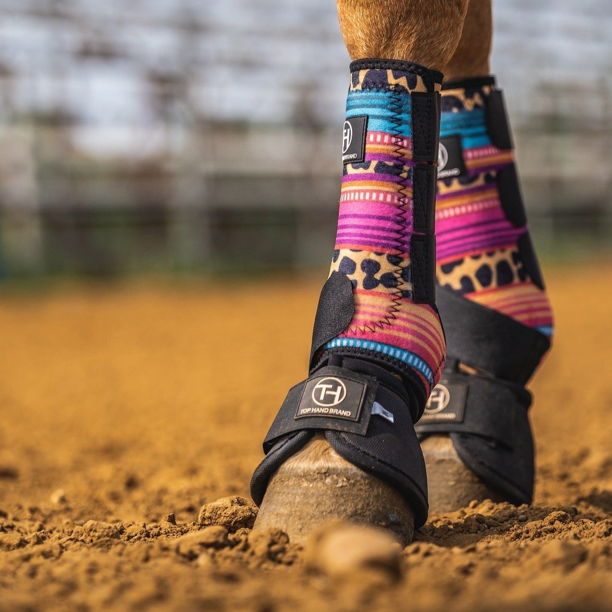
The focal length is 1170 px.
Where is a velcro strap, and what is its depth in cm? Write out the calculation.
Location: (333, 404)
Endpoints: (274, 420), (395, 393)
Size in pixels = sqrt((395 - 274)^2 + (420 - 393)^2) = 124 px
Real size ≈ 10.5 cm
Distance from the camera = focal length * real size / size in pixels = 1170 * 10.5 / 124 = 99.1 cm
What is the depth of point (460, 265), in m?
1.262
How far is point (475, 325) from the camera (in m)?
1.218
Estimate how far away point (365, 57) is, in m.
1.059
